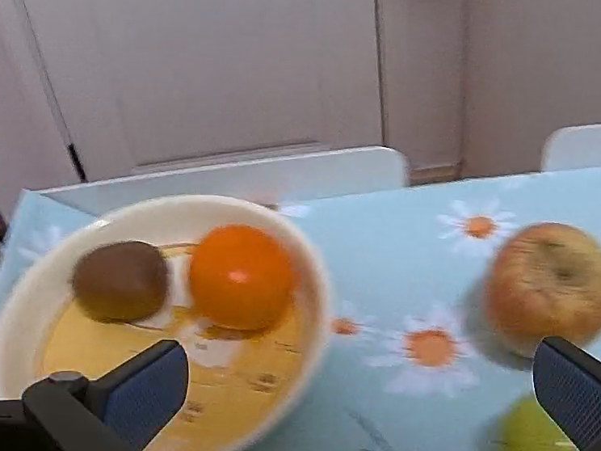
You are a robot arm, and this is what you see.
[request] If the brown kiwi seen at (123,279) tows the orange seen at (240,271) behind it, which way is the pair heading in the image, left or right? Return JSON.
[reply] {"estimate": "left"}
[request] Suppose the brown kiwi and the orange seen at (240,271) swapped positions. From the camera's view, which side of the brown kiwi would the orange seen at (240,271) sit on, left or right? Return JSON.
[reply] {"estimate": "left"}
